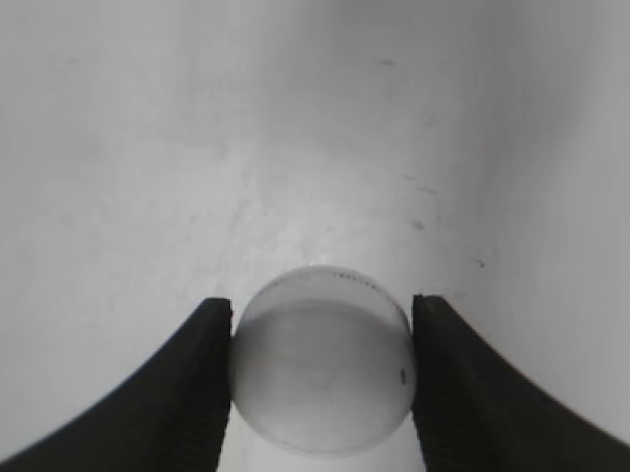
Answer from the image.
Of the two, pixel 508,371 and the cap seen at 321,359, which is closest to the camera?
pixel 508,371
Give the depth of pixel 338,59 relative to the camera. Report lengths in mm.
about 195 millimeters
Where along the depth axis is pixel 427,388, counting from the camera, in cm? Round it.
about 11 centimeters
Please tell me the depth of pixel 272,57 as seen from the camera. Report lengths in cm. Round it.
about 20 centimeters
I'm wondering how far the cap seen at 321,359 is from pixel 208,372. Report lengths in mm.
about 24 millimeters
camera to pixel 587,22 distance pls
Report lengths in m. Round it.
about 0.19 meters
